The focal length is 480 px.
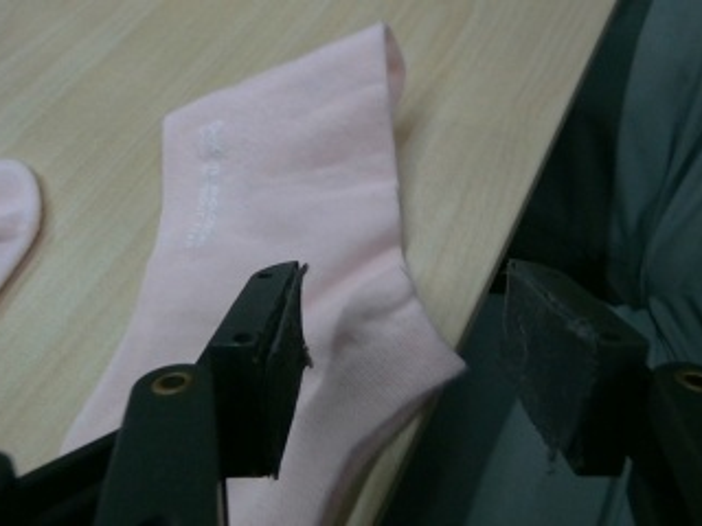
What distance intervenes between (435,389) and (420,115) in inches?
3.79

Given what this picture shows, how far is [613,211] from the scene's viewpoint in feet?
0.773

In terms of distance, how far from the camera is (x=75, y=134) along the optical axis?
19.2 cm

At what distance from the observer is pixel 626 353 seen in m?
0.066

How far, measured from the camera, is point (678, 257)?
7.91 inches

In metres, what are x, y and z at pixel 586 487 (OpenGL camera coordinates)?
(0.077, -0.073, -0.151)

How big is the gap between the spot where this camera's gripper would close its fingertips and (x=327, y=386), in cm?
3.6

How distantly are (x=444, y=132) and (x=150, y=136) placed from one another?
4.40 inches

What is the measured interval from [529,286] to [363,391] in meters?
0.056

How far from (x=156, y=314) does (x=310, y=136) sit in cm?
7.9

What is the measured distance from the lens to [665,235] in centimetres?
20.9

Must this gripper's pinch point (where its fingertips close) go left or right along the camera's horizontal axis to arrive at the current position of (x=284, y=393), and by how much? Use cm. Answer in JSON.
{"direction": "left", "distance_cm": 2.5}

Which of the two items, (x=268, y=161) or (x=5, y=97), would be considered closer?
(x=268, y=161)

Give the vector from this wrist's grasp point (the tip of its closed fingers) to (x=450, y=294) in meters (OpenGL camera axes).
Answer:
(0.015, -0.002, -0.022)

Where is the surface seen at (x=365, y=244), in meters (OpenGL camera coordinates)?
(0.004, 0.006, -0.147)

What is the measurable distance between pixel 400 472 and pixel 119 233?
0.120 meters

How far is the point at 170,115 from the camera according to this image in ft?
0.618

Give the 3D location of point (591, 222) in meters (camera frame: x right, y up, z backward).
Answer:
(0.126, 0.021, -0.245)

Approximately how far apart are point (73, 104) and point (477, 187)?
170 mm

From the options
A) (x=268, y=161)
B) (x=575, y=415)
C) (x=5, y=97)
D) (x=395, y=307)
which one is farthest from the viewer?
(x=5, y=97)

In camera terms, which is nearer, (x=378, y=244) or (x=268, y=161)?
(x=378, y=244)

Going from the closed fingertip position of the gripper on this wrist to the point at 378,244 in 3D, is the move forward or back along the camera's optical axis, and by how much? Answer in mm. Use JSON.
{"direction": "forward", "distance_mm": 33}

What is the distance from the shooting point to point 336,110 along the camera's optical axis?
0.561ft

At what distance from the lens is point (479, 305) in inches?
5.28

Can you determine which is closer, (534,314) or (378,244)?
(534,314)

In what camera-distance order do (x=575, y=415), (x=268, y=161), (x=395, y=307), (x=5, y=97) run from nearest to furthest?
(x=575, y=415) → (x=395, y=307) → (x=268, y=161) → (x=5, y=97)

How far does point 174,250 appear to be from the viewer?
0.518ft
